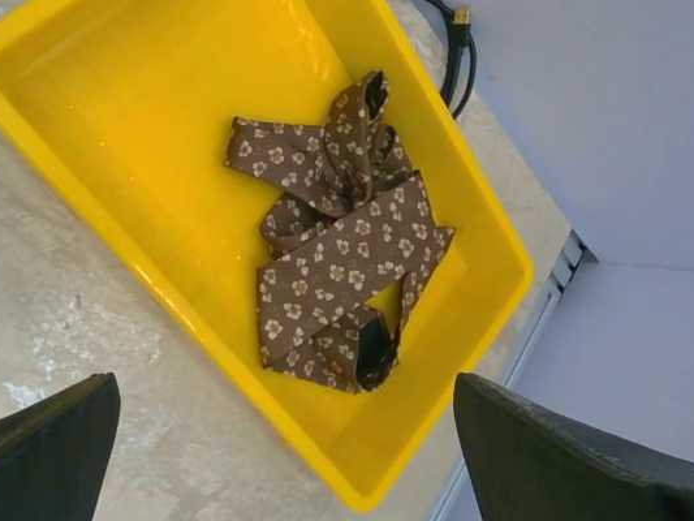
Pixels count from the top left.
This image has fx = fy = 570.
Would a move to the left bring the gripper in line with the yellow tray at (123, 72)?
Yes
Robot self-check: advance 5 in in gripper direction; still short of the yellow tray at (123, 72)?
Yes
